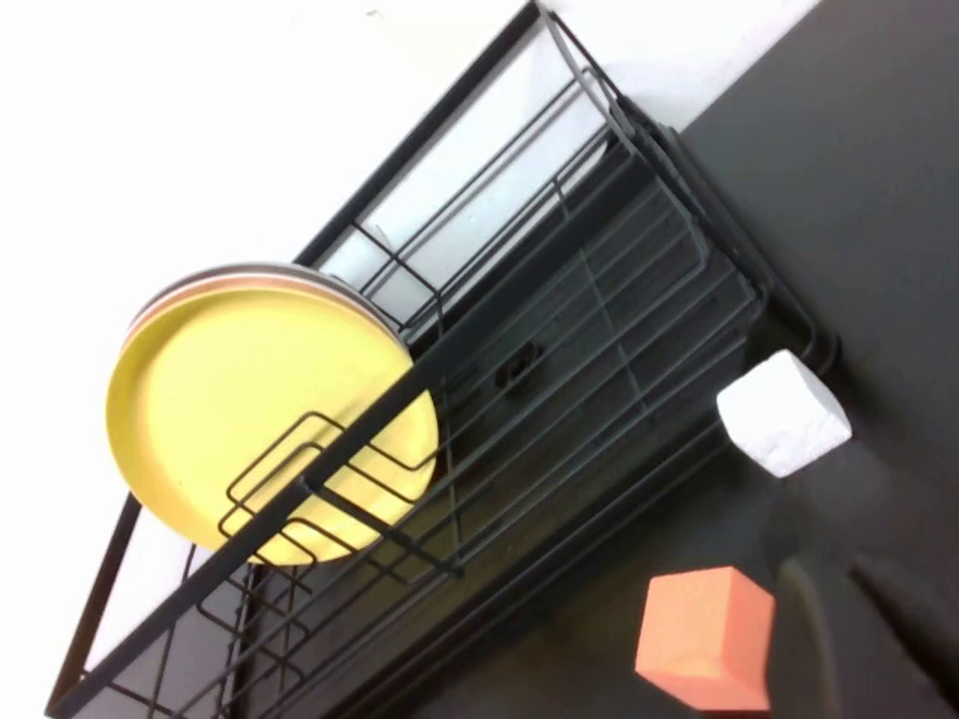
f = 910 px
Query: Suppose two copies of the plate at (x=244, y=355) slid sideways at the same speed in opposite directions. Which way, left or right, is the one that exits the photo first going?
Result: left
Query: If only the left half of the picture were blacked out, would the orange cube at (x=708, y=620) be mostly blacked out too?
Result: no
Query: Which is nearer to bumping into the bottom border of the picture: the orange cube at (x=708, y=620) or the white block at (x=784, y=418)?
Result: the orange cube
